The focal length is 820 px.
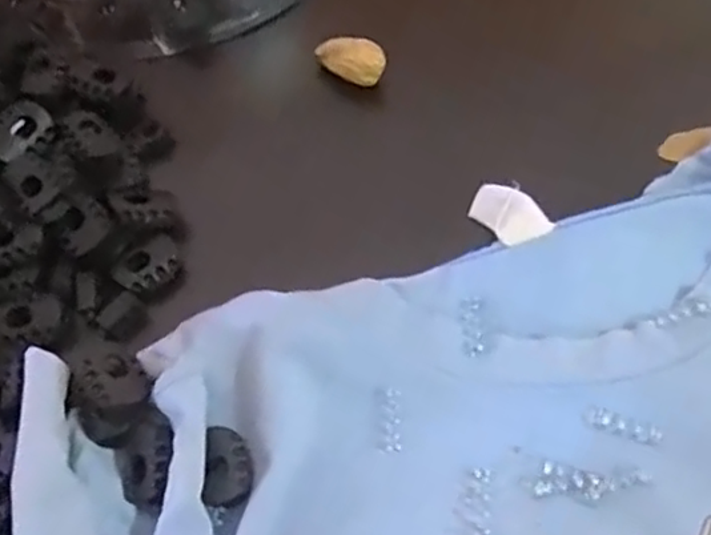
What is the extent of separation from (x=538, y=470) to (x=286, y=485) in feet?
0.23

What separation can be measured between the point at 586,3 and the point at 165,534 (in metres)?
0.31

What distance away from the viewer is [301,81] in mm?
341

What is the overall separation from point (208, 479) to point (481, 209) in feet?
0.39

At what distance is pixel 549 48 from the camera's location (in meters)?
0.39

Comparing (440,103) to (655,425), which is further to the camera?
(440,103)

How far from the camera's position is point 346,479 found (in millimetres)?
226

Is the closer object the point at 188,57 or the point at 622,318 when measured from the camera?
the point at 622,318

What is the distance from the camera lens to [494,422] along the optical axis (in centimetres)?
23.6

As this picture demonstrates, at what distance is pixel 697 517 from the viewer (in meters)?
0.22

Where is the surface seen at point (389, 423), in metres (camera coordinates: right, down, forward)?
(0.010, 0.045, 0.234)

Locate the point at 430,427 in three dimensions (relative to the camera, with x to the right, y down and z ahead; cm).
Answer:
(2.2, 4.6, 23.4)

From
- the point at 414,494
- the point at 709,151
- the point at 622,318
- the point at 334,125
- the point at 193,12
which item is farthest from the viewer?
the point at 334,125

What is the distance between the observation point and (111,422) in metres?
0.23

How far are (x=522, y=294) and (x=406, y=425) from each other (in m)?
0.06

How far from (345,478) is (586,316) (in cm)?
8.9

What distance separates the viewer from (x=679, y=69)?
1.283 feet

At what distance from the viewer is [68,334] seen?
24.8 cm

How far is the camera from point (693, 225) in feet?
0.86

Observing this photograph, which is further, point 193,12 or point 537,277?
point 193,12

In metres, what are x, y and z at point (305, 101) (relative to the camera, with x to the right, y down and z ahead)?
(-0.021, -0.070, 0.344)

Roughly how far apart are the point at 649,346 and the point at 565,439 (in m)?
0.04

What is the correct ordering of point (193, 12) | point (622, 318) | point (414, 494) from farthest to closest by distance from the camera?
1. point (193, 12)
2. point (622, 318)
3. point (414, 494)
